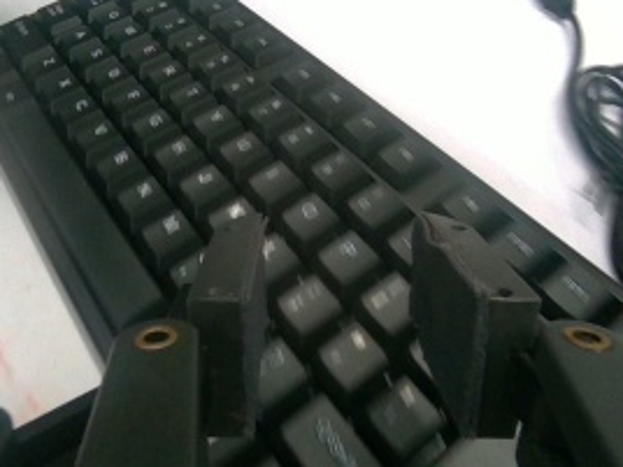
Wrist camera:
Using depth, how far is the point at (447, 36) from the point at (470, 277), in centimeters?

20.4cm

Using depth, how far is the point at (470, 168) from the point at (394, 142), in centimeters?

4.0cm

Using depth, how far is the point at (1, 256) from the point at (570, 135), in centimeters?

22.4cm

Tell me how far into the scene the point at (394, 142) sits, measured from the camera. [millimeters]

177mm

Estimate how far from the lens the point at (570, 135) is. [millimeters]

207mm

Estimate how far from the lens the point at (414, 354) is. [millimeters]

132mm

